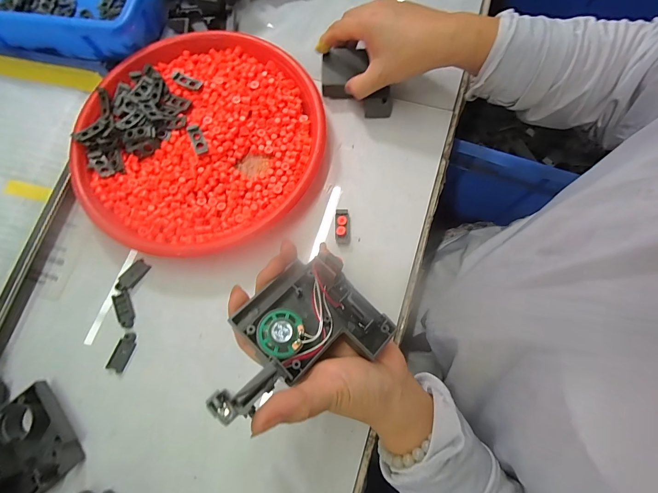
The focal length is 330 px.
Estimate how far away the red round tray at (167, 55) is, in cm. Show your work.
Endpoints: (69, 143), (326, 143)
Physical size ≈ 26.9 cm
Size in pixels = 326 − 69 = 257 px
Distance from the camera = focal length × physical size / size in pixels = 330 × 26.9 / 257 = 34.5 cm
